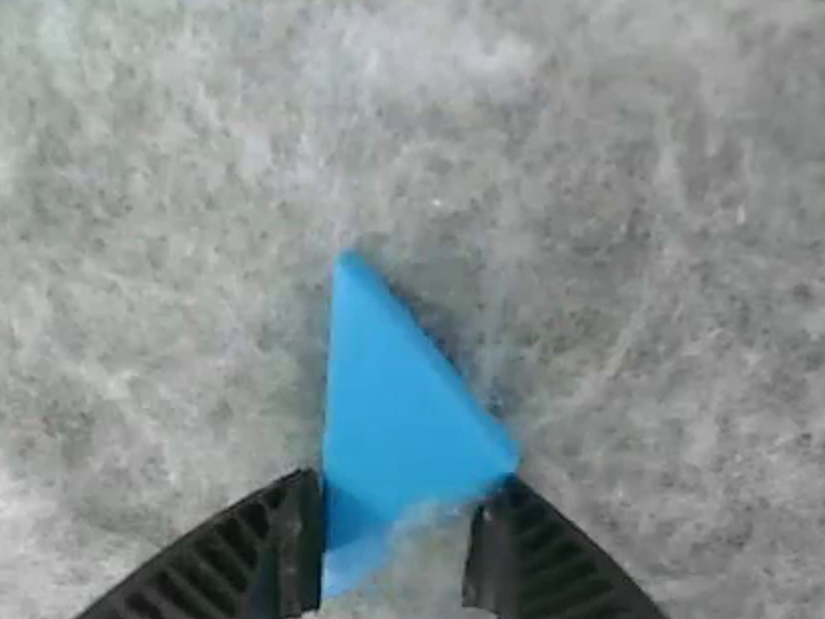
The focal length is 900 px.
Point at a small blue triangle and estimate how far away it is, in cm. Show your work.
Pixel: (396, 410)
Opposite edges: (324, 425), (502, 425)
Apparent size = 502 - 324 = 178 px
Actual size: about 2.3 cm
Distance = focal length * actual size / apparent size = 900 * 2.3 / 178 = 11.6 cm
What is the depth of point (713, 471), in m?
0.124
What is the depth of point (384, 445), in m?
0.112
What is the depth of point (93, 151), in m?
0.112
